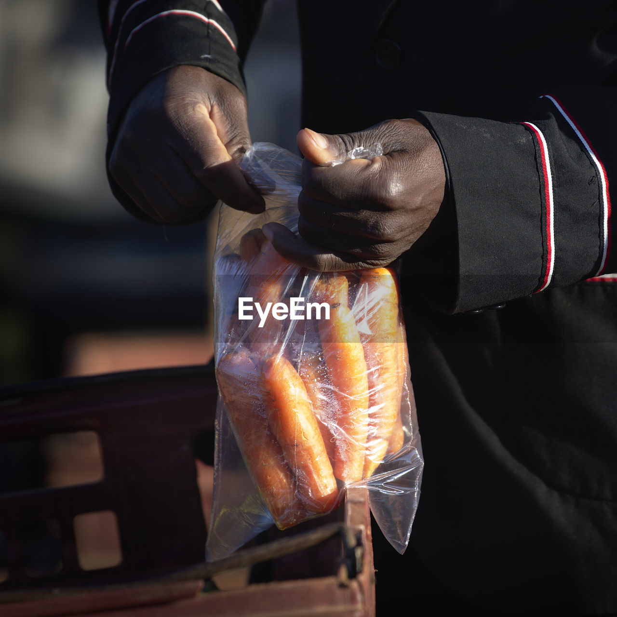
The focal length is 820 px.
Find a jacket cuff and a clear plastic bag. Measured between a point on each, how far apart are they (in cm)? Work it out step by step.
Jacket cuff: pixel (519, 205), depth ~ 49.4 cm
Clear plastic bag: pixel (304, 381), depth ~ 52.5 cm
Gap in the image plane ~ 16.8 cm
Depth gap = 52.5 - 49.4 = 3.1 cm
Total distance = sqrt(gap in the image plane**2 + depth gap**2) = sqrt(16.8**2 + 3.1**2) = 17.1 cm
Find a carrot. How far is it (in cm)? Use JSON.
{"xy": [380, 358], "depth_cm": 53.0}
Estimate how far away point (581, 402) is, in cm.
57.4
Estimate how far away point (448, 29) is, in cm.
56.0
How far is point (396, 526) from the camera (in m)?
0.55
